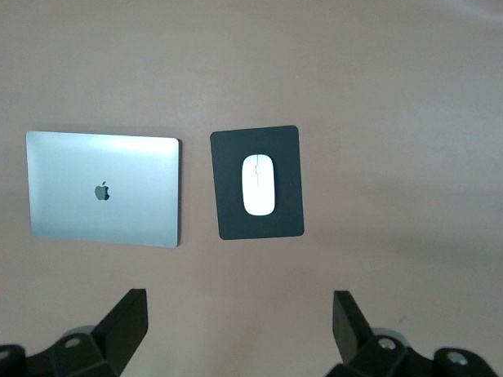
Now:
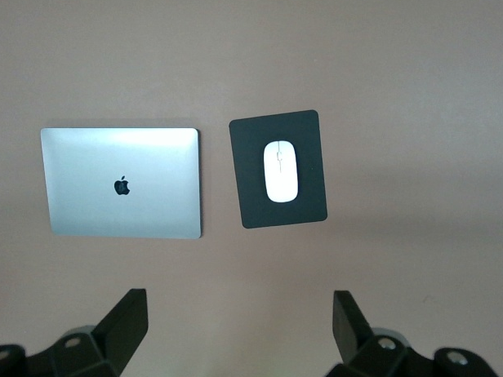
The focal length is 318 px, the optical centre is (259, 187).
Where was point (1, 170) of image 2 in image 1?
out of view
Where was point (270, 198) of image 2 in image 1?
[247, 211]
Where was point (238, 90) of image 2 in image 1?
[220, 103]
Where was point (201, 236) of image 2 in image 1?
[178, 245]
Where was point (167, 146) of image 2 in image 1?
[148, 154]
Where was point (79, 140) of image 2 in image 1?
[63, 145]
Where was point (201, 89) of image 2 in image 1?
[184, 100]
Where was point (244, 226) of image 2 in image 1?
[221, 237]
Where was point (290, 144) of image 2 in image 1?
[269, 158]
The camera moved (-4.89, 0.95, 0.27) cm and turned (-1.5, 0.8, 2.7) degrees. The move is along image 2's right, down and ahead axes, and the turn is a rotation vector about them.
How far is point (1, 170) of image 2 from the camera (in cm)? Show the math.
In image 1: out of view, so can't triangulate
Depth by eye ≈ 62.1 cm
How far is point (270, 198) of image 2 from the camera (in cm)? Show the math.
In image 1: (247, 211)
Lens distortion: small
With the camera's turn undone = (247, 211) rotated by (1.5, -0.8, -2.7) degrees = (244, 203)
Parallax in x = 244 − 270 = -26 px
Pixels from centre = 244 − 259 = -15 px
Depth = (focal length × move right − pixels from centre × move ahead) / parallax = (318 × (-4.89) − (-15) × 0.27) / (-26) = (-1555.02 − (-4.05)) / (-26) = -1550.97 / (-26) = 59.7 cm
